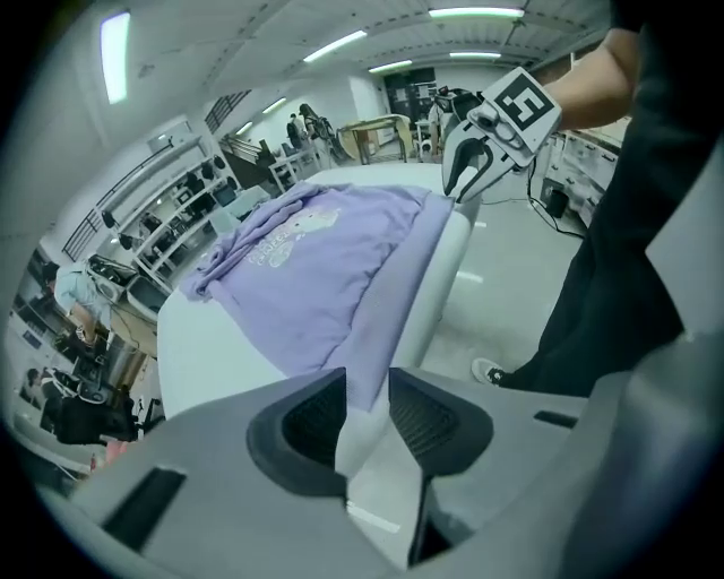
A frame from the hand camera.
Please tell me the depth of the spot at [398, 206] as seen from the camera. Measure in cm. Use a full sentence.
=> The spot at [398, 206] sits 28 centimeters from the camera.
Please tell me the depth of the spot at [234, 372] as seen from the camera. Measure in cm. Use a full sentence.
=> The spot at [234, 372] sits 16 centimeters from the camera.
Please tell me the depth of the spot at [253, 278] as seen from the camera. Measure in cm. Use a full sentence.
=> The spot at [253, 278] sits 26 centimeters from the camera.
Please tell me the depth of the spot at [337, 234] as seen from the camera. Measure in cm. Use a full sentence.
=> The spot at [337, 234] sits 28 centimeters from the camera.
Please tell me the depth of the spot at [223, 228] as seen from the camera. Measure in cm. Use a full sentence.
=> The spot at [223, 228] sits 186 centimeters from the camera.
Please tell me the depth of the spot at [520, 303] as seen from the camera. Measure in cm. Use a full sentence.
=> The spot at [520, 303] sits 84 centimeters from the camera.
